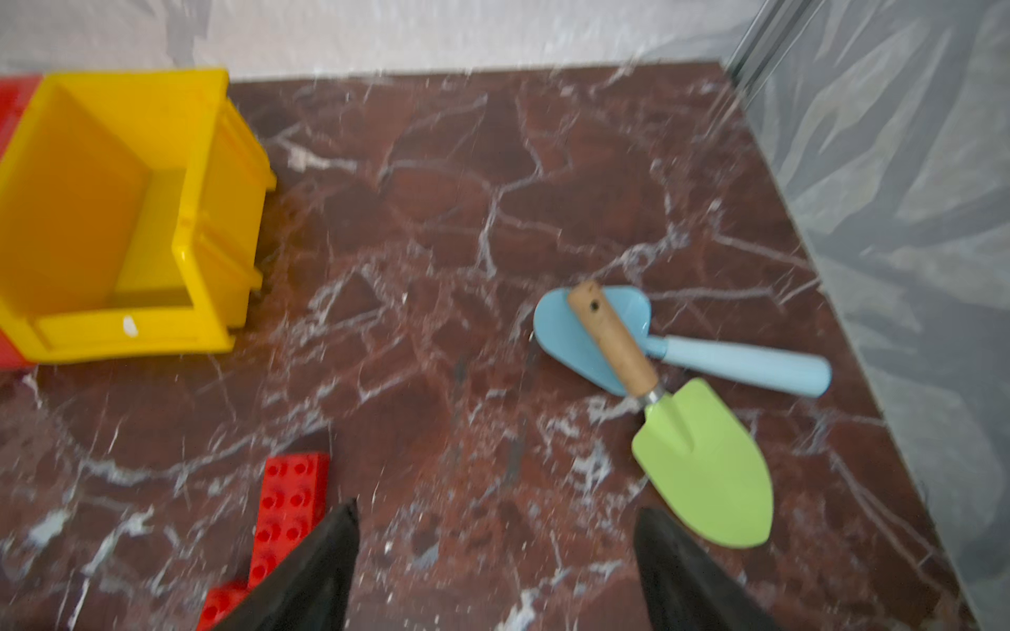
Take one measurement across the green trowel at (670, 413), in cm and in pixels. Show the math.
True span: about 6.6 cm
Edges: (632, 440), (709, 386)
Apparent span = sqrt((709 - 632)^2 + (440 - 386)^2) = 94 px
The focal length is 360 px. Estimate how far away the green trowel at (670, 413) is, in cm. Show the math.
Depth = focal length * true span / apparent span = 360 * 6.6 / 94 = 25.3 cm
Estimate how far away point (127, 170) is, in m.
0.28
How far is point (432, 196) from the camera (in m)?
0.31
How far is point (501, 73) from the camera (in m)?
0.37
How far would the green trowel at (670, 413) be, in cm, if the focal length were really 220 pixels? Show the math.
Depth = focal length * true span / apparent span = 220 * 6.6 / 94 = 15.4 cm
